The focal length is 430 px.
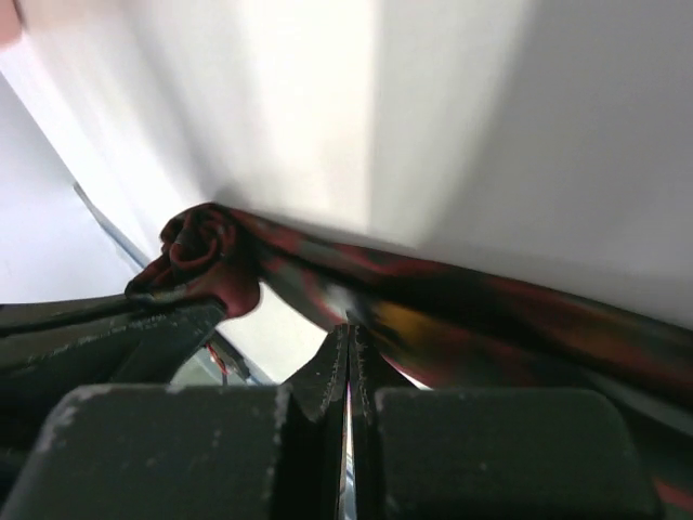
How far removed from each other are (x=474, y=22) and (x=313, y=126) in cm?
5.9

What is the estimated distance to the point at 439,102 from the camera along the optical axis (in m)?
0.083

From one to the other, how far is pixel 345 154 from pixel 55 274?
0.739 meters

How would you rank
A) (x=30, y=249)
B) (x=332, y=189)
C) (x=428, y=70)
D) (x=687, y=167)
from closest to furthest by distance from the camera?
(x=687, y=167), (x=428, y=70), (x=332, y=189), (x=30, y=249)

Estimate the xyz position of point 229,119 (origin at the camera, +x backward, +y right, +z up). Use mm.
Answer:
(-151, -43, 58)

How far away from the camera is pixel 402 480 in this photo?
3.5 cm

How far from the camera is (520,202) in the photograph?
84 mm

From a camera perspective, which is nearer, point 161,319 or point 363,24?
point 363,24

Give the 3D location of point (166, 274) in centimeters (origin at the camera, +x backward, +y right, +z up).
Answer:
(-18.6, -8.0, 0.2)

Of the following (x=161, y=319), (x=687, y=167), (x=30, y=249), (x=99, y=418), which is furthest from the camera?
(x=30, y=249)

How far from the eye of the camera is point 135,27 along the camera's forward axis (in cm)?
15.5

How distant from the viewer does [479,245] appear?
0.331 ft

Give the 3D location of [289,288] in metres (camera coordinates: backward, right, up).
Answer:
(-0.194, -0.026, -0.004)

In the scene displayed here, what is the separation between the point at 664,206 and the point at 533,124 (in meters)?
0.024

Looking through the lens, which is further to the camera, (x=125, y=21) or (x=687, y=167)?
(x=125, y=21)

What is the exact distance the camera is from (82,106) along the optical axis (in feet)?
0.943

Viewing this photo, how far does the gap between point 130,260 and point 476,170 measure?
2.261 feet

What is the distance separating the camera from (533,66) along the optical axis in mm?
65

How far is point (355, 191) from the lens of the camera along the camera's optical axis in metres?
0.124

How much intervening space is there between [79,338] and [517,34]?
0.163 meters

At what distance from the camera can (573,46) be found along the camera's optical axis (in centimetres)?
6.0

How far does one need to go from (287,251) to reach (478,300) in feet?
0.296

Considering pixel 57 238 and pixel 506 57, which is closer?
pixel 506 57
